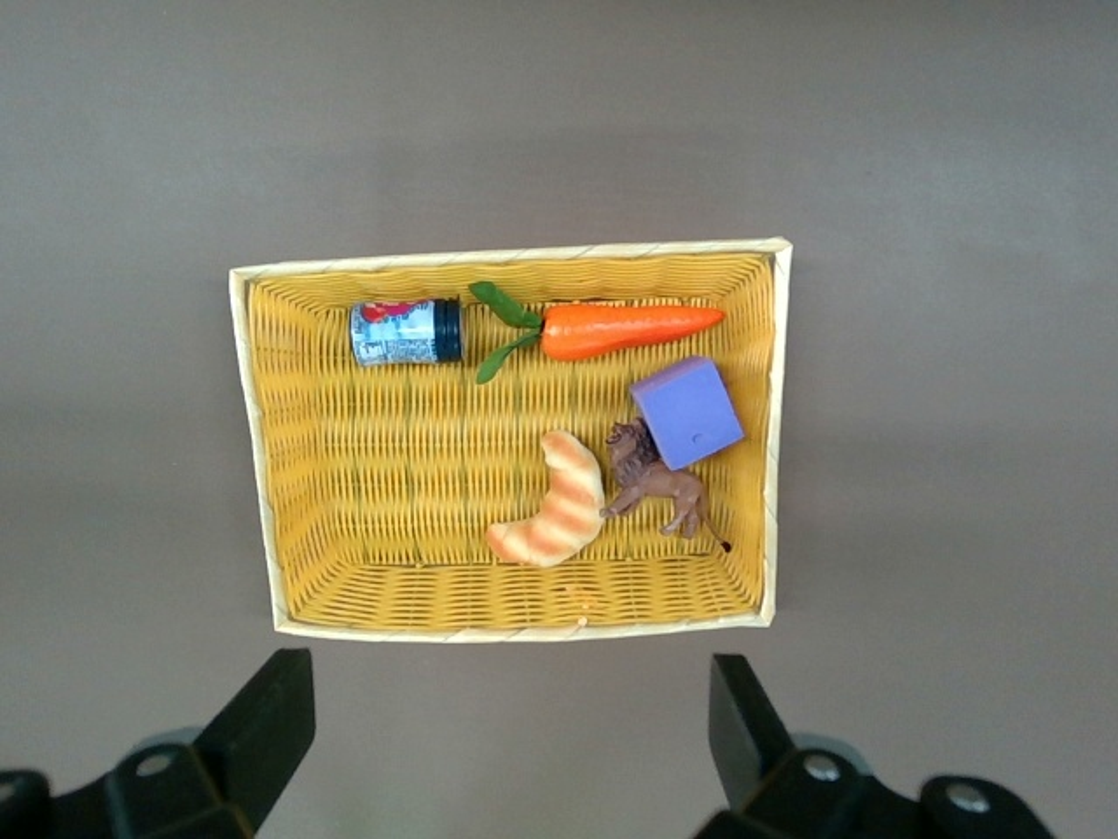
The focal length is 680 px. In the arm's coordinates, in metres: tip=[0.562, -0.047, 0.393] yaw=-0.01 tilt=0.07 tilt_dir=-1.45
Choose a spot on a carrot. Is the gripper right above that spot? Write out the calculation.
Carrot: pixel (572, 331)
Where the gripper would land: (540, 408)
Gap right in the picture ≈ 0.025 m
Gap up in the picture ≈ 0.063 m
Picture right, in the arm's axes = (cos(yaw), sin(yaw)) = (cos(-0.01), sin(-0.01)) = (1.000, -0.010)
Picture up, in the arm's axes = (-sin(yaw), cos(yaw)) = (0.010, 1.000)
Move = gap right × picture right + gap up × picture up = 0.025 × (1.000, -0.010) + 0.063 × (0.010, 1.000) = (0.026, 0.063) m
Goal = tip + move = (0.562, -0.047) + (0.026, 0.063) = (0.588, 0.016) m
Distance to move = √(0.026² + 0.063²) = 0.068 m
Lined up (within 0.02 m)? 0.068 ≥ 0.02, so no
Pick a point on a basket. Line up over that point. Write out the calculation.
Basket: pixel (390, 464)
Where the gripper would land: (540, 408)
Gap right in the picture ≈ -0.124 m
Gap up in the picture ≈ -0.045 m
Picture right, in the arm's axes = (cos(yaw), sin(yaw)) = (cos(-0.01), sin(-0.01)) = (1.000, -0.010)
Picture up, in the arm's axes = (-sin(yaw), cos(yaw)) = (0.010, 1.000)
Move = gap right × picture right + gap up × picture up = -0.124 × (1.000, -0.010) + (-0.045) × (0.010, 1.000) = (-0.124, -0.044) m
Goal = tip + move = (0.562, -0.047) + (-0.124, -0.044) = (0.438, -0.091) m
Distance to move = √((-0.124)² + (-0.044)²) = 0.132 m
Already lined up (within 0.02 m)? 0.132 ≥ 0.02, so no
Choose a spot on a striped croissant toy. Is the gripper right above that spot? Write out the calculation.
Striped croissant toy: pixel (542, 540)
Where the gripper would land: (540, 408)
Gap right in the picture ≈ 0.001 m
Gap up in the picture ≈ -0.101 m
Picture right, in the arm's axes = (cos(yaw), sin(yaw)) = (cos(-0.01), sin(-0.01)) = (1.000, -0.010)
Picture up, in the arm's axes = (-sin(yaw), cos(yaw)) = (0.010, 1.000)
Move = gap right × picture right + gap up × picture up = 0.001 × (1.000, -0.010) + (-0.101) × (0.010, 1.000) = (0.000, -0.101) m
Goal = tip + move = (0.562, -0.047) + (0.000, -0.101) = (0.562, -0.148) m
Distance to move = √(0.000² + (-0.101)²) = 0.101 m
Lined up (within 0.02 m)? 0.101 ≥ 0.02, so no
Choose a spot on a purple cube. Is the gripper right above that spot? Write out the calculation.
Purple cube: pixel (685, 406)
Where the gripper would land: (540, 408)
Gap right in the picture ≈ 0.105 m
Gap up in the picture ≈ 0.010 m
Picture right, in the arm's axes = (cos(yaw), sin(yaw)) = (cos(-0.01), sin(-0.01)) = (1.000, -0.010)
Picture up, in the arm's axes = (-sin(yaw), cos(yaw)) = (0.010, 1.000)
Move = gap right × picture right + gap up × picture up = 0.105 × (1.000, -0.010) + 0.010 × (0.010, 1.000) = (0.105, 0.009) m
Goal = tip + move = (0.562, -0.047) + (0.105, 0.009) = (0.667, -0.038) m
Distance to move = √(0.105² + 0.009²) = 0.105 m
Lined up (within 0.02 m)? 0.105 ≥ 0.02, so no
